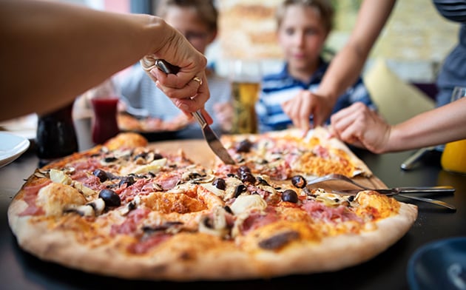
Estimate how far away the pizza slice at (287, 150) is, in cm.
56.8
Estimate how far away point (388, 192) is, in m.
0.43
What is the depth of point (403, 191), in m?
0.43
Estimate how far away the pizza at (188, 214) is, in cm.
31.2
